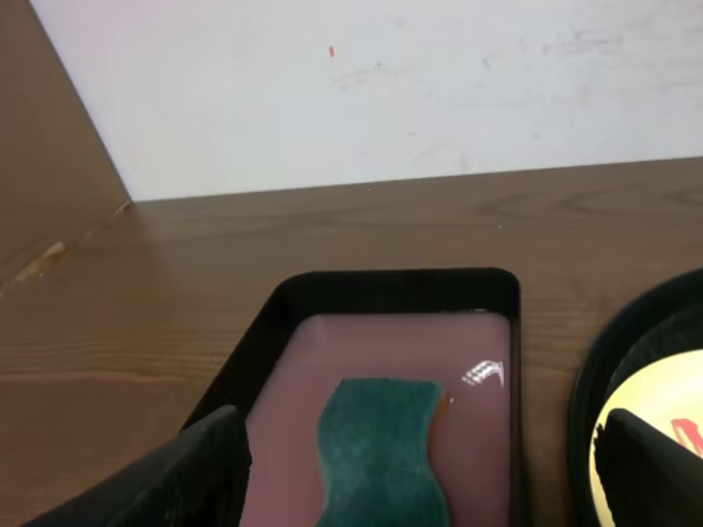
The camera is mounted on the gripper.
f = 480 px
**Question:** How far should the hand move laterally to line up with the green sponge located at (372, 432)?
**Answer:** 2.7 centimeters to the left.

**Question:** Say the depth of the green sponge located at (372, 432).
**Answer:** 25.9 centimeters.

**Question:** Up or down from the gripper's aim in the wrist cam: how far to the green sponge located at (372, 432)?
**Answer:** 12.4 centimeters down.

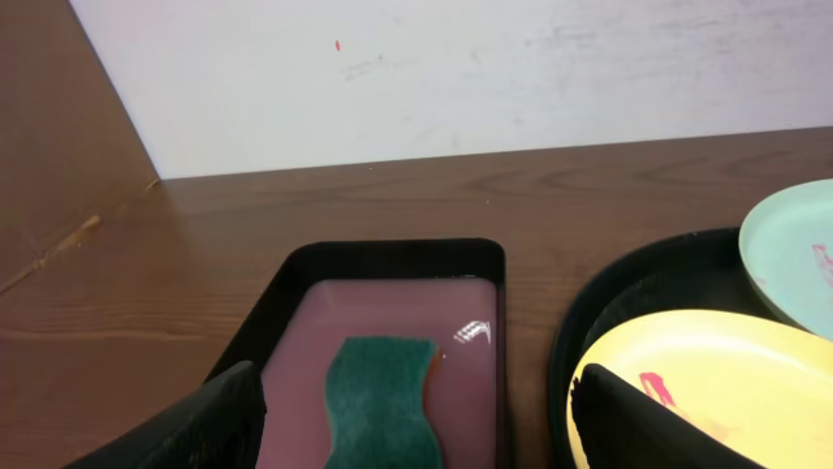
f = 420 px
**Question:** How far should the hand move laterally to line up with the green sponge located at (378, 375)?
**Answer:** 2.5 centimeters to the left.

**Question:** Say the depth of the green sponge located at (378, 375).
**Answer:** 26.4 centimeters.

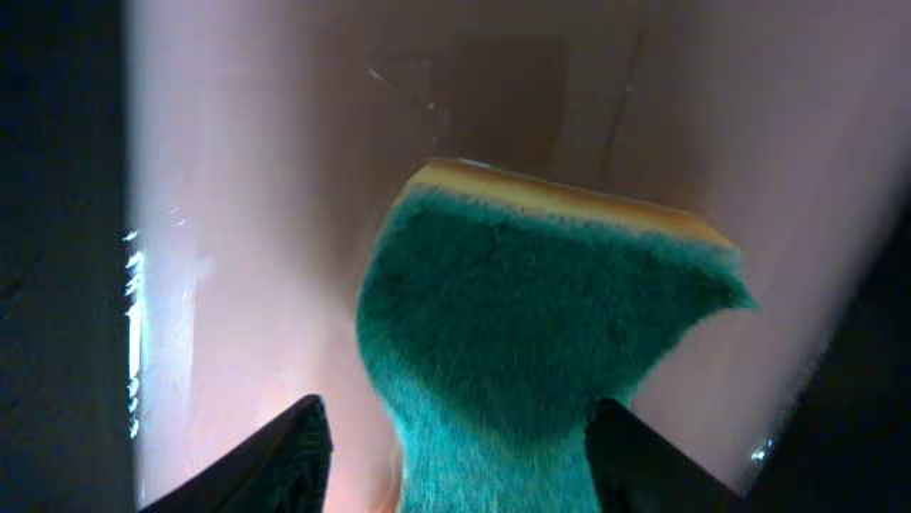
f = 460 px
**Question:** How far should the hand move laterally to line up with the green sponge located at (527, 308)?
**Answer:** 1.4 centimeters to the right.

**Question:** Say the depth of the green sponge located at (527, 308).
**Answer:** 8.8 centimeters.

